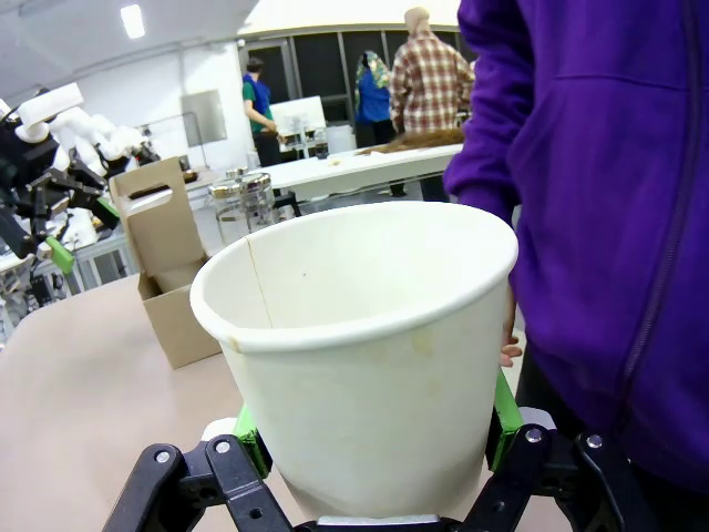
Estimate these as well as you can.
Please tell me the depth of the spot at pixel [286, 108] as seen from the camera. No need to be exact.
I'd estimate 4.52 m.
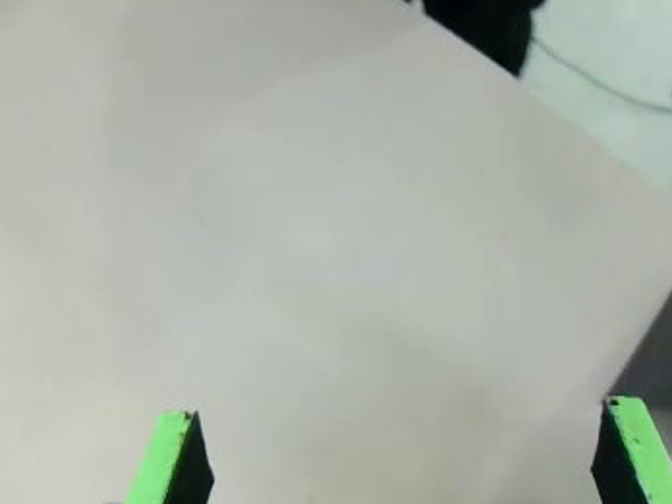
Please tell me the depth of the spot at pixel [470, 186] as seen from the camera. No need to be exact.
I'd estimate 0.46 m.
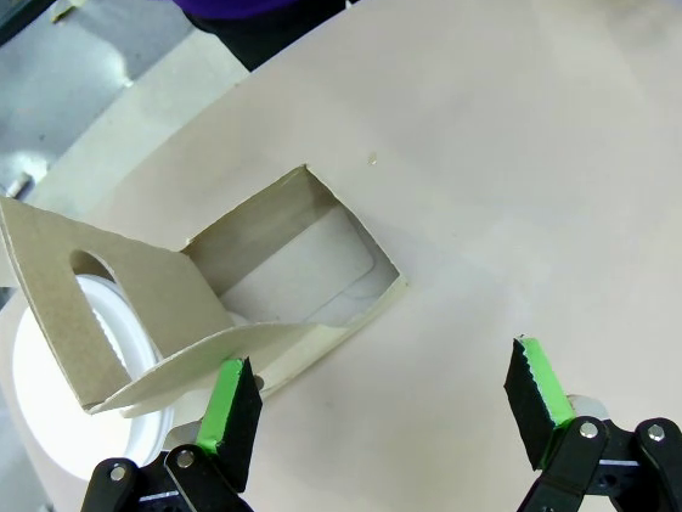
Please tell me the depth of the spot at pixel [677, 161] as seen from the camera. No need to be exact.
I'd estimate 0.27 m.
